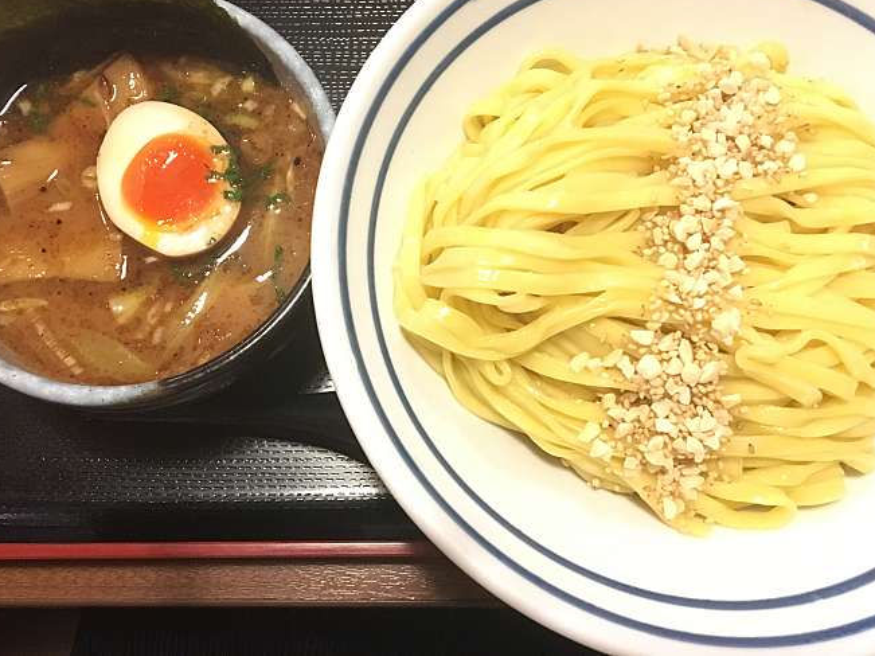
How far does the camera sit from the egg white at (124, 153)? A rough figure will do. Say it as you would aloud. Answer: Four hundred twenty-six millimetres.
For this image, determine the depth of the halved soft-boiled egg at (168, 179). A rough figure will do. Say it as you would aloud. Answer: Four hundred twenty-three millimetres.
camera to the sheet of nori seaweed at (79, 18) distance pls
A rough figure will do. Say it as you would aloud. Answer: Four hundred twenty-nine millimetres.
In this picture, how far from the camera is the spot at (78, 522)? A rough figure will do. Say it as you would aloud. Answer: Four hundred fifteen millimetres.
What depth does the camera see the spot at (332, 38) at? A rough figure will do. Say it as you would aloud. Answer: Four hundred sixty millimetres.
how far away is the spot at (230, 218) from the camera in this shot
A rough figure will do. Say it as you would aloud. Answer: Four hundred twenty-two millimetres.
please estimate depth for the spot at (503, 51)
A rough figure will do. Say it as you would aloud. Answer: Three hundred ninety millimetres.
